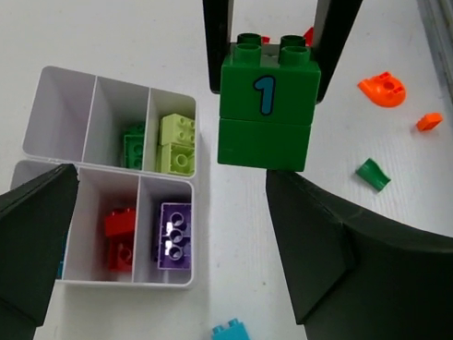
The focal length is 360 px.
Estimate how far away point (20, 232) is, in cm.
10.2
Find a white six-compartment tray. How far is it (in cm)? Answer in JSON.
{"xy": [82, 113], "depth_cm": 41.8}
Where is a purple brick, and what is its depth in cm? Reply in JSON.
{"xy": [174, 252], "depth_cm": 34.6}
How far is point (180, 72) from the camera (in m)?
0.49
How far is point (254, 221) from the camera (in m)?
0.39
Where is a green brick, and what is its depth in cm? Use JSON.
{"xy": [273, 146], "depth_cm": 12.7}
